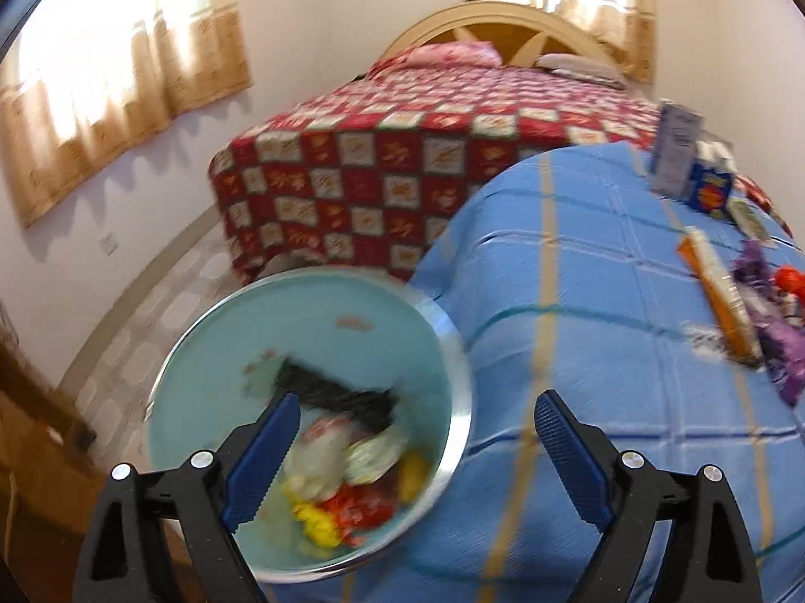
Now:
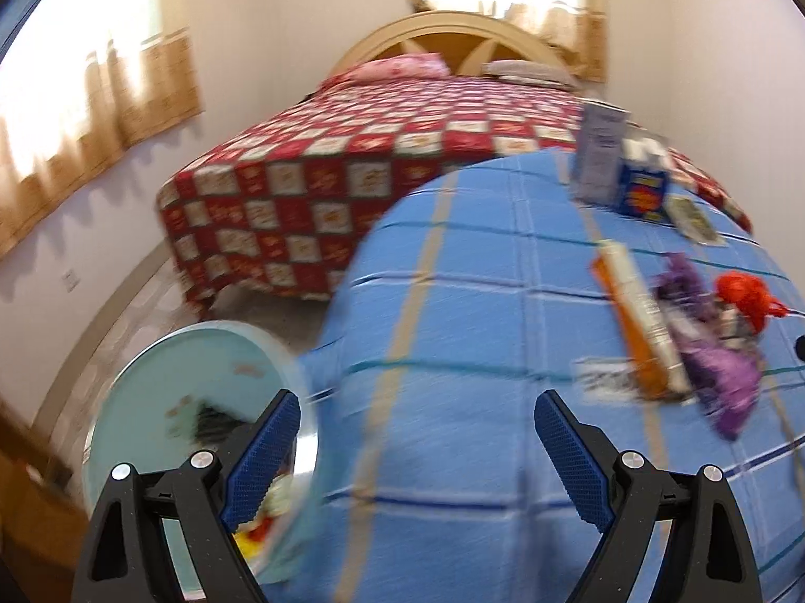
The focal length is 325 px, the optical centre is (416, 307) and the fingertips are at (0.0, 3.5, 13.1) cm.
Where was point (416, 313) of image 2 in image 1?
[553, 268]
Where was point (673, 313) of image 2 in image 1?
[748, 293]
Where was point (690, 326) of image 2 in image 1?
[761, 305]
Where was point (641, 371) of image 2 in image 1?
[728, 337]
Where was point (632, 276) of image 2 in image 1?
[715, 258]
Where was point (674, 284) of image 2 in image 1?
[748, 268]
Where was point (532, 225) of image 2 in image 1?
[625, 207]
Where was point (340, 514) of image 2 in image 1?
[502, 459]
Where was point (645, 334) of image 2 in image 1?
[728, 308]
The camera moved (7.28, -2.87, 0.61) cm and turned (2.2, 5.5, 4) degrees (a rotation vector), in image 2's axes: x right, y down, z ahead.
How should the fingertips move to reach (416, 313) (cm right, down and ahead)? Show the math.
Match in image 1: (553, 268)
Lens distortion: too large to triangulate
Depth by eye ≈ 21.4 cm
Right of the camera = (x − centre x) × depth / focal length = (416 − 416) × 21.4 / 325 = 0.0 cm
Down from the camera = (y − centre y) × depth / focal length = (313 − 307) × 21.4 / 325 = 0.4 cm
Offset = (right, down, depth) − fingertips = (0.0, 0.4, 21.4) − (0.0, 3.5, 13.1) = (0.0, -3.1, 8.3) cm
Is that point where the fingertips would close? no
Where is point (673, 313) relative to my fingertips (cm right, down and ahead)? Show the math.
Match in image 1: (748, 293)
Lens distortion: too large to triangulate
Depth by eye ≈ 18.0 cm
Right of the camera ≈ 18.6 cm
Down from the camera ≈ 0.5 cm
Offset = (right, down, depth) − fingertips = (18.6, 0.5, 18.0) − (0.0, 3.5, 13.1) = (18.6, -3.0, 4.9) cm
Is that point where the fingertips would close? no
